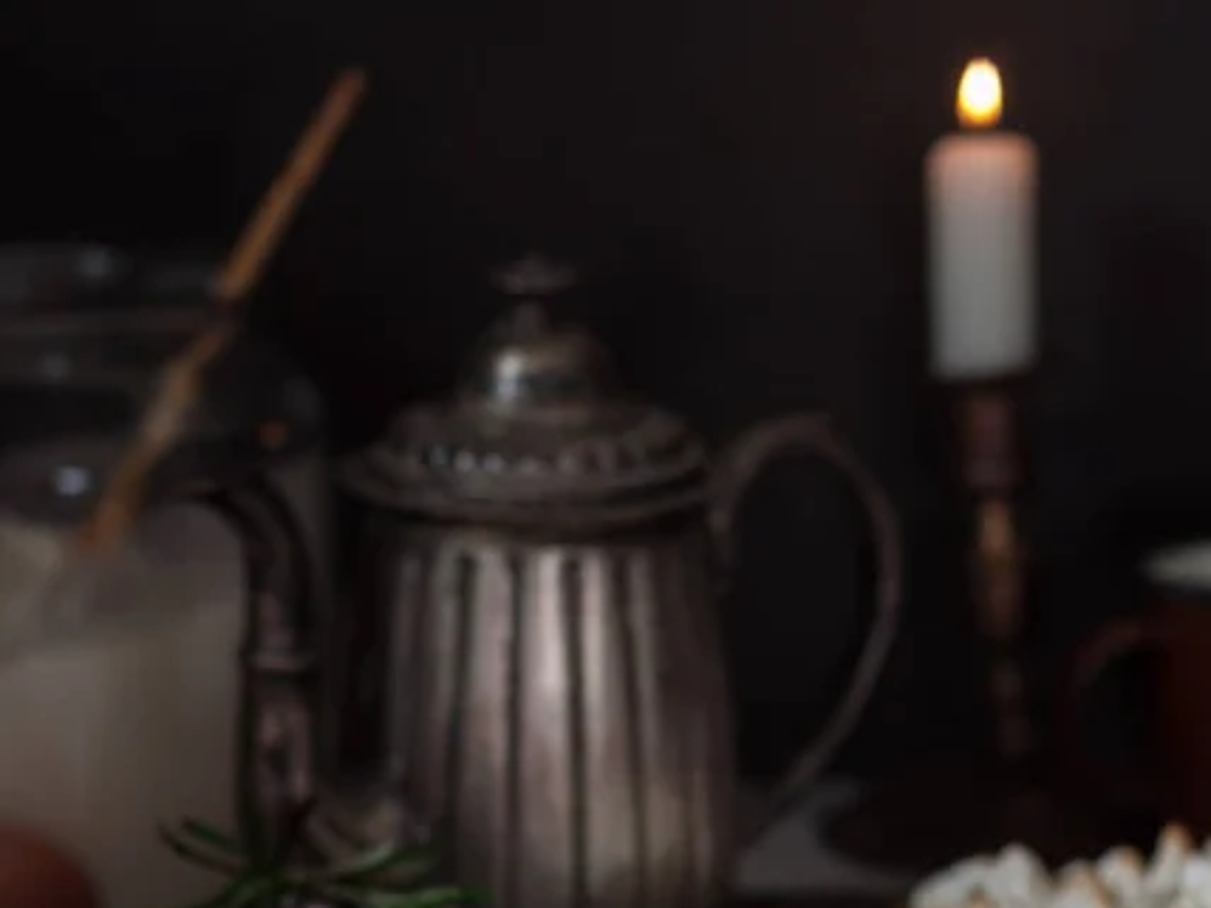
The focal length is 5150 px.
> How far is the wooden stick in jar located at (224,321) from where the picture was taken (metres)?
Roughly 1.43 m.
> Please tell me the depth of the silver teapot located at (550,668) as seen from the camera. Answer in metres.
Roughly 1.33 m.
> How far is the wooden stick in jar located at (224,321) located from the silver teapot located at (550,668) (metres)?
Roughly 0.17 m.
